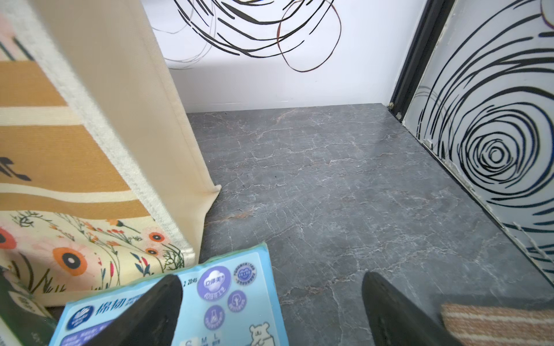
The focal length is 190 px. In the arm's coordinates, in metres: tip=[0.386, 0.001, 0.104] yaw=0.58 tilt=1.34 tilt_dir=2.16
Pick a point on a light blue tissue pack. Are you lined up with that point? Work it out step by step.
Light blue tissue pack: pixel (229, 312)
Spot straight below the gripper: (275, 308)
Gap right in the image ≈ -0.027 m
Gap up in the image ≈ -0.003 m
Image right, in the arm's axes = (cos(yaw), sin(yaw)) = (cos(0.58), sin(0.58)) = (0.836, 0.548)
Image up, in the arm's axes = (-sin(yaw), cos(yaw)) = (-0.548, 0.836)
Move = gap right × image right + gap up × image up = -0.027 × (0.836, 0.548) + (-0.003) × (-0.548, 0.836) = (-0.021, -0.017) m
Goal = tip + move = (0.386, 0.001) + (-0.021, -0.017) = (0.365, -0.016) m
Distance to move = √((-0.021)² + (-0.017)²) = 0.027 m
Lined up (within 0.02 m)? 0.027 ≥ 0.02, so no
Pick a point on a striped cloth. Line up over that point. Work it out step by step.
Striped cloth: pixel (482, 326)
Spot straight below the gripper: (275, 308)
Gap right in the image ≈ 0.148 m
Gap up in the image ≈ 0.002 m
Image right, in the arm's axes = (cos(yaw), sin(yaw)) = (cos(0.58), sin(0.58)) = (0.836, 0.548)
Image up, in the arm's axes = (-sin(yaw), cos(yaw)) = (-0.548, 0.836)
Move = gap right × image right + gap up × image up = 0.148 × (0.836, 0.548) + 0.002 × (-0.548, 0.836) = (0.123, 0.083) m
Goal = tip + move = (0.386, 0.001) + (0.123, 0.083) = (0.509, 0.084) m
Distance to move = √(0.123² + 0.083²) = 0.148 m
Lined up to begin with (within 0.02 m)? 0.148 ≥ 0.02, so no
